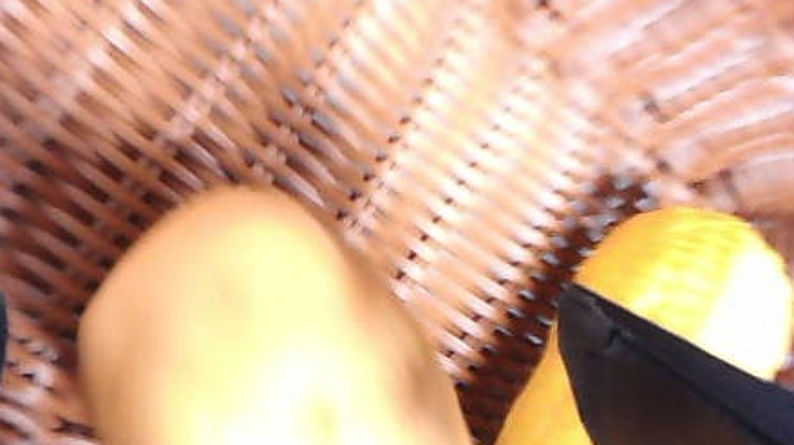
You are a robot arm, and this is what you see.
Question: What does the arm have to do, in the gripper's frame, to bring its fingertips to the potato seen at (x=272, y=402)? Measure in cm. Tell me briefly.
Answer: Go 0.2 centimetres left, 1.5 centimetres down and 0.3 centimetres back.

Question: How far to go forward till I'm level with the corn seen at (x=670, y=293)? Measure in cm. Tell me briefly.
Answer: Something like 4.6 centimetres.

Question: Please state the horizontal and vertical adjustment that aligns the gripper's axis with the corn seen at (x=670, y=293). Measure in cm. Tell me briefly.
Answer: The gripper should go 8.6 centimetres right and 2.3 centimetres down.

